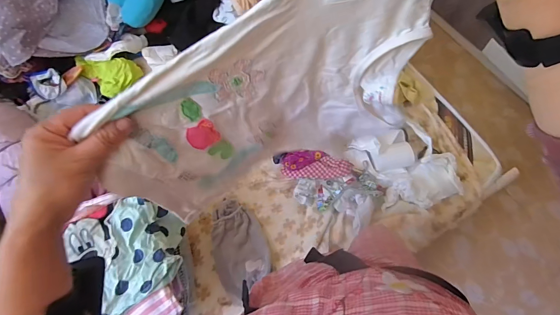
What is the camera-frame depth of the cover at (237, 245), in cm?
81.9
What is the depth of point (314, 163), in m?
0.880
